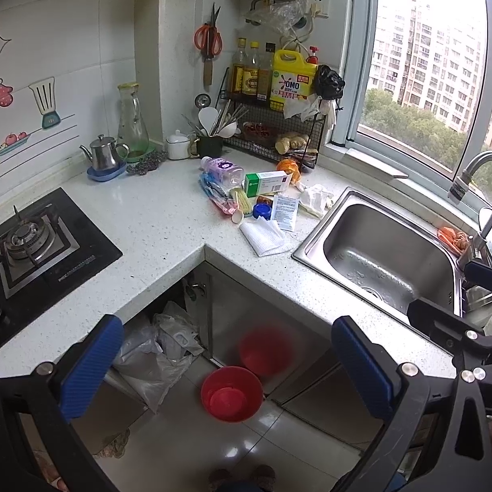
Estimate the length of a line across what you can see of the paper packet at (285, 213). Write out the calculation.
True span ~ 5.7 cm
Edge pixels: (272, 211), (296, 215)
Span in pixels = sqrt((296 - 272)**2 + (215 - 211)**2) = 24 px
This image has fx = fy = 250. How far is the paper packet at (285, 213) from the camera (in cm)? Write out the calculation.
Distance from the camera = focal length * true span / span in pixels = 250 * 5.7 / 24 = 59.4 cm
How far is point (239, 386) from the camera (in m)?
0.89
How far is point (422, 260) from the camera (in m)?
0.57
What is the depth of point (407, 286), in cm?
63.5
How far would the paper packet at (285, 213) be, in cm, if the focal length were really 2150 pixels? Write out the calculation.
Distance from the camera = focal length * true span / span in pixels = 2150 * 5.7 / 24 = 510.6 cm
